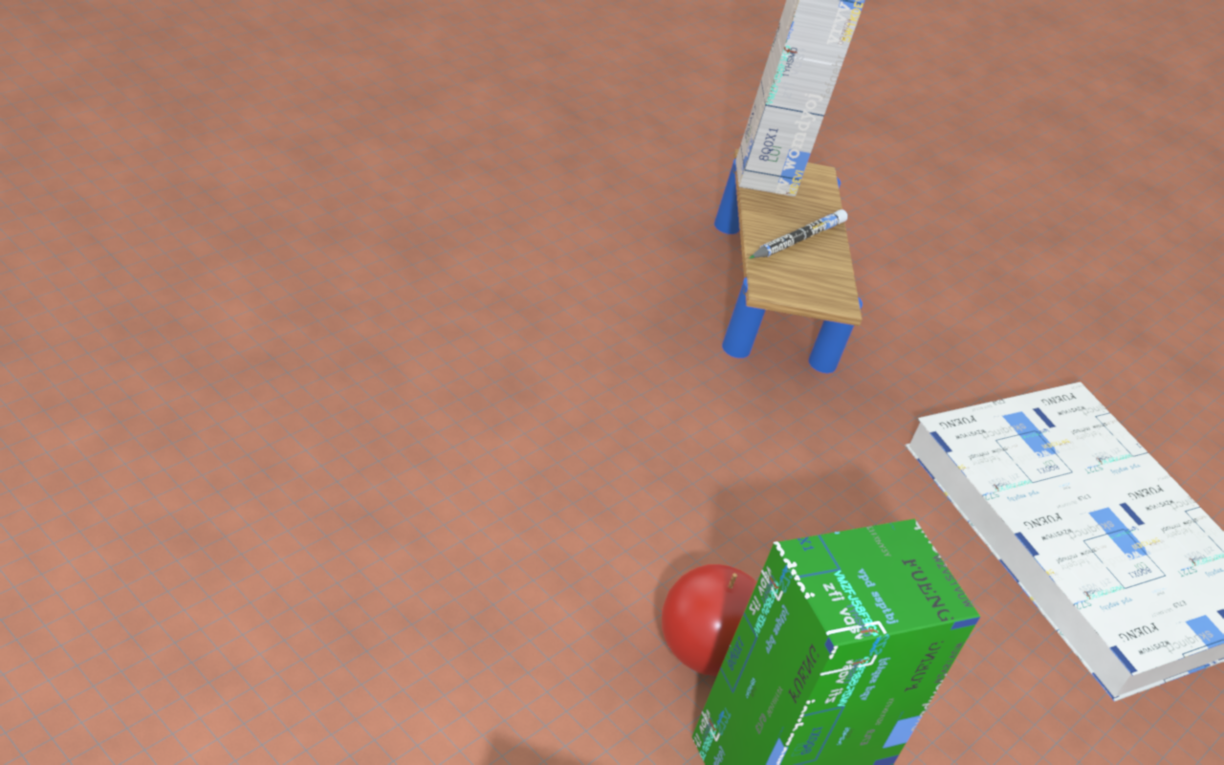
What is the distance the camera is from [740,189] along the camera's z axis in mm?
1130

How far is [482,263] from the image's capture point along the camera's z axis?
1096 mm

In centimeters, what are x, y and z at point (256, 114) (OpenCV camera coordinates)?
(-28.2, -21.3, 117.7)

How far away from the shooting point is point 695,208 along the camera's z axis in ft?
3.96

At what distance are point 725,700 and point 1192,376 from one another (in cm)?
59.6

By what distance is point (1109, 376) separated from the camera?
115.8 cm

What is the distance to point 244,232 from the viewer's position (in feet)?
3.49

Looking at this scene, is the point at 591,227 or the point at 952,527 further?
the point at 591,227

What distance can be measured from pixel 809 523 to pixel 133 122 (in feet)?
1.96

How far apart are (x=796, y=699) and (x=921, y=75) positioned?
91.2cm

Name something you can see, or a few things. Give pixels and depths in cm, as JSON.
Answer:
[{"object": "pen", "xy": [800, 234], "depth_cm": 108.7}]

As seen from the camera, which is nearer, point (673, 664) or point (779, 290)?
point (673, 664)

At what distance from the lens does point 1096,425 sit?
106.3cm

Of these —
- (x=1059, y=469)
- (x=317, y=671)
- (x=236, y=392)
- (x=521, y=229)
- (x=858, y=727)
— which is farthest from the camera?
(x=521, y=229)

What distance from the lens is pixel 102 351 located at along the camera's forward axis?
94.6cm

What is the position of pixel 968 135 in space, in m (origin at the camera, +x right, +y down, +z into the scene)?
(0.336, -0.233, 1.398)

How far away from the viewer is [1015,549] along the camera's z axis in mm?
964

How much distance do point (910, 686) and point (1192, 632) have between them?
0.29 m
